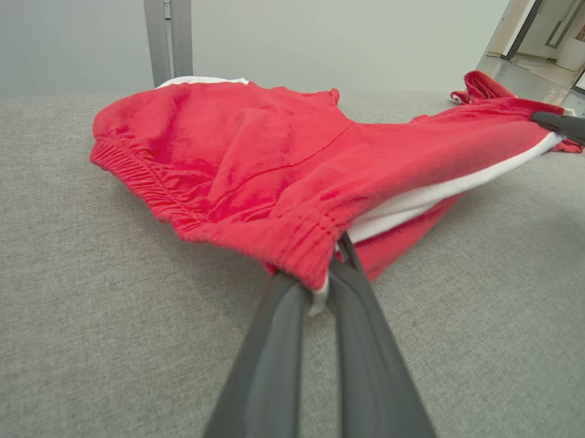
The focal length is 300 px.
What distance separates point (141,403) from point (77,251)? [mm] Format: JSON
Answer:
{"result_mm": 87}
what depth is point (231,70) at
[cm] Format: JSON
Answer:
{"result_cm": 64.1}
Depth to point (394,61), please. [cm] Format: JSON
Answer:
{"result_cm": 80.5}
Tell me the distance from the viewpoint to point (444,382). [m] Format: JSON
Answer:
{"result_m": 0.150}
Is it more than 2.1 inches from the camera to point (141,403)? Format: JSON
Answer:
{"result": true}
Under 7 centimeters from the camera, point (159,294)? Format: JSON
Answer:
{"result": false}
